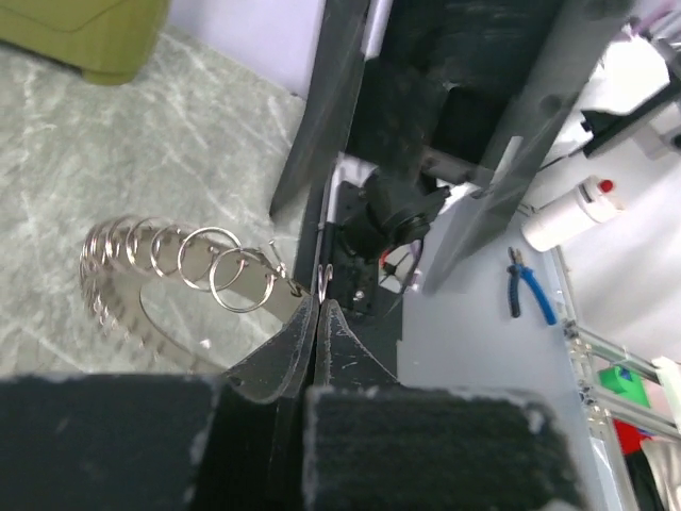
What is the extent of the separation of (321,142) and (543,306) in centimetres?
69.6

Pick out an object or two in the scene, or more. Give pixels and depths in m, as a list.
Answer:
- white bottle (575, 208): 0.759 m

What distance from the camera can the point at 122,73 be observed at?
462 mm

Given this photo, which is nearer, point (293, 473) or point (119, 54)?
point (293, 473)

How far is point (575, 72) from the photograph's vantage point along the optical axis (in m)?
0.147

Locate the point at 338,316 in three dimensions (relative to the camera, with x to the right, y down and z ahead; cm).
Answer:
(0.0, 1.7, 12.3)

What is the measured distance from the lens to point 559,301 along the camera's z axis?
2.612ft

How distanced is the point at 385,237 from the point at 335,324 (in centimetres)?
38.7

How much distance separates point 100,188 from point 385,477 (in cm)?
45.2

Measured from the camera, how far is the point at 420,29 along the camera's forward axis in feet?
0.579

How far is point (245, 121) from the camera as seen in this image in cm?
56.0

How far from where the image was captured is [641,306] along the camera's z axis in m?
1.291

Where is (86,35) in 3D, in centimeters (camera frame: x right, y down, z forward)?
(-24.4, -21.5, 39.7)

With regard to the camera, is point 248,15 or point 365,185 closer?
point 365,185

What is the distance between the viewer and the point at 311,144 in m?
0.154

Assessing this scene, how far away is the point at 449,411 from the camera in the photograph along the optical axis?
3.2 centimetres

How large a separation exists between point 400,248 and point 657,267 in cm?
97.8

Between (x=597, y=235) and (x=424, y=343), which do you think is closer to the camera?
(x=424, y=343)
